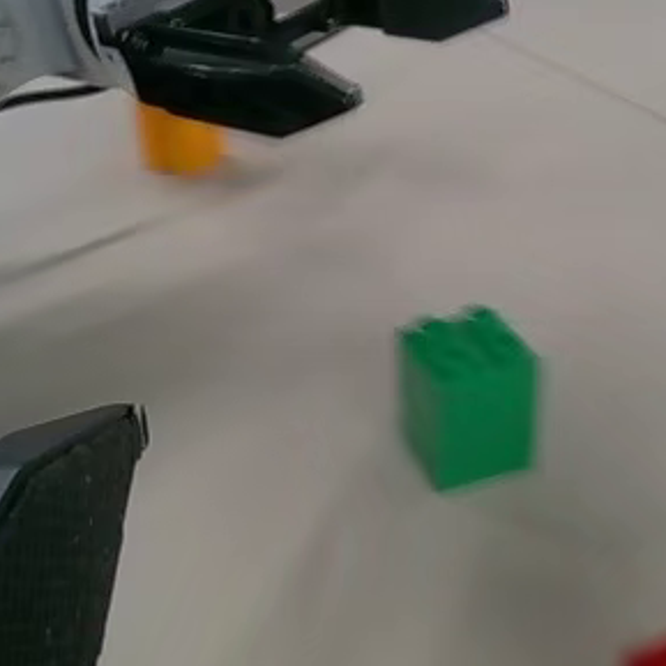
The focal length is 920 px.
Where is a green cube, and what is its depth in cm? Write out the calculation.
Location: (468, 372)
Edge pixels: (468, 309), (468, 482)
Size in pixels = 482 - 309 = 173 px
Physical size ≈ 5.0 cm
Depth = focal length * physical size / size in pixels = 920 * 5.0 / 173 = 26.6 cm
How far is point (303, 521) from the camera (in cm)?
25.2
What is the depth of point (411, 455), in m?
0.275
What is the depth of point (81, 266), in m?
0.383
